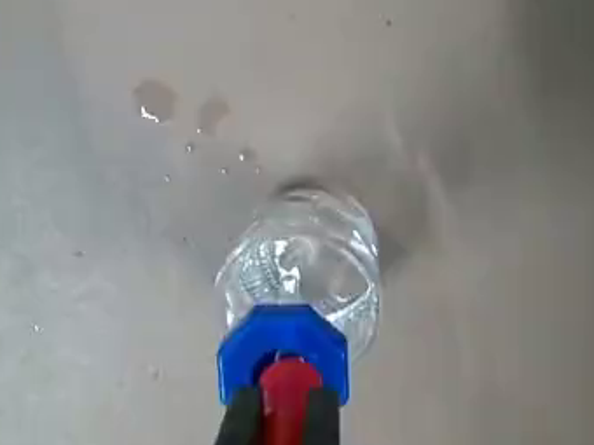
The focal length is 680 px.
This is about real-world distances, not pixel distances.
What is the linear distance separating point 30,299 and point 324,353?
0.175 m

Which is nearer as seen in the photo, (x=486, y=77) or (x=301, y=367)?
(x=301, y=367)

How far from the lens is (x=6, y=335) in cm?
30.6

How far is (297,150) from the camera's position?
269 mm

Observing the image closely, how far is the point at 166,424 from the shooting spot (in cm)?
31.0

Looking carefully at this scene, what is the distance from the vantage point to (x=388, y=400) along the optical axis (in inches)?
11.66

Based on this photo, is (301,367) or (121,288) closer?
(301,367)

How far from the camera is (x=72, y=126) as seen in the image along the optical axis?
0.907 feet

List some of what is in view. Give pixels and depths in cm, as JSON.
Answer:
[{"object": "dropper bottle", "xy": [299, 264], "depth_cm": 21.1}]

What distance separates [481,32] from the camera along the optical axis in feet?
0.818

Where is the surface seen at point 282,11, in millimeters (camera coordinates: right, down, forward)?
(-6, -81, 255)

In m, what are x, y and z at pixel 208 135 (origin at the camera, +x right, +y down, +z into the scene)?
(-0.035, -0.035, 0.271)

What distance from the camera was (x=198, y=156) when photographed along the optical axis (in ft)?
0.899

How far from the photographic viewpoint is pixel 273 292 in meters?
0.203

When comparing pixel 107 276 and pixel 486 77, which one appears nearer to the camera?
pixel 486 77

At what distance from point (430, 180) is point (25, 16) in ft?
0.567

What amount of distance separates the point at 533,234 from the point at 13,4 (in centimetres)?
22.6

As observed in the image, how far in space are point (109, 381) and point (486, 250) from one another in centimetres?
17.4
